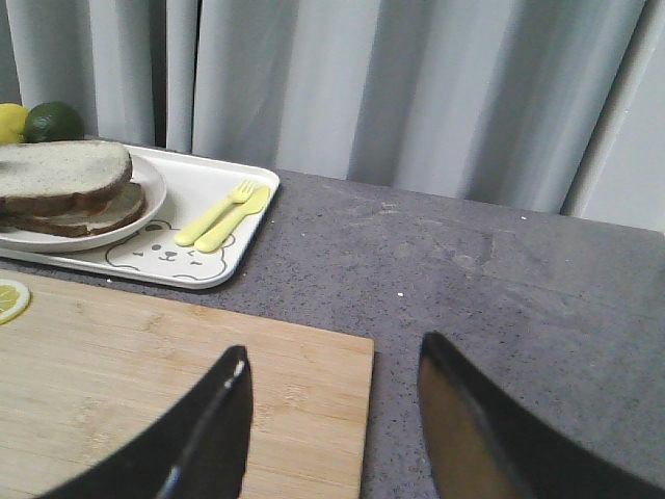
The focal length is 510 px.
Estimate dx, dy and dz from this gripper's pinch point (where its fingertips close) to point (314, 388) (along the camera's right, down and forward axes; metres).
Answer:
(-0.014, 0.075, 0.246)

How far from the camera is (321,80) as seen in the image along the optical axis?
0.687 metres

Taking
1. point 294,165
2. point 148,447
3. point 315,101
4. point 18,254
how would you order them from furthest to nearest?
point 294,165 → point 315,101 → point 18,254 → point 148,447

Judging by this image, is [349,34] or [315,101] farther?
[315,101]

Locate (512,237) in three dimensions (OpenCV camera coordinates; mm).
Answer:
(225, 0, 630)

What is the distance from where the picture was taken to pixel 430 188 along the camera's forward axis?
738 mm

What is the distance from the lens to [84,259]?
478mm

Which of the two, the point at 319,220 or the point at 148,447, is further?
the point at 319,220

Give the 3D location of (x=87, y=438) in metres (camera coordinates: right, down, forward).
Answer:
(-0.145, 0.120, 0.310)

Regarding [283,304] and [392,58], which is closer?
[283,304]

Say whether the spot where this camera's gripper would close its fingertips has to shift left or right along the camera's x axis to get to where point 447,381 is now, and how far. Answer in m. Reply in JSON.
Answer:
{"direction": "right", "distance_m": 0.018}

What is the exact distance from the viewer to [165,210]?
57.5cm

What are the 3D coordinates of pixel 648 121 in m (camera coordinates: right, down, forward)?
(0.388, -0.141, 0.626)

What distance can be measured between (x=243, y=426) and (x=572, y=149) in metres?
0.682

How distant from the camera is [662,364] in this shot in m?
0.460

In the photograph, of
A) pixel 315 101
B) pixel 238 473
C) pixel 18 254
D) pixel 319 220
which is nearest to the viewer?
pixel 238 473

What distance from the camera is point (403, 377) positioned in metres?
0.406

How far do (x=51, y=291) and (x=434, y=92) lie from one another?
505mm

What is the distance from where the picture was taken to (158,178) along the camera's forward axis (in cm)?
60.1

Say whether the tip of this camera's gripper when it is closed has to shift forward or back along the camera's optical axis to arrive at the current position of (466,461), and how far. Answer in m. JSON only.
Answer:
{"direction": "back", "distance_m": 0.036}

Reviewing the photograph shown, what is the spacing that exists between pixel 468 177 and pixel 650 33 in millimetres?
262

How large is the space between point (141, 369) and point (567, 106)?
0.584 meters

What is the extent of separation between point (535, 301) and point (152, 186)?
1.435 feet

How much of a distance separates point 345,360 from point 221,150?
0.445 m

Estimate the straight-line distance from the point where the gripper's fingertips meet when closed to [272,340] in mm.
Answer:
290

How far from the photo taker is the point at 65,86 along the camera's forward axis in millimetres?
746

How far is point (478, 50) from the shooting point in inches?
24.97
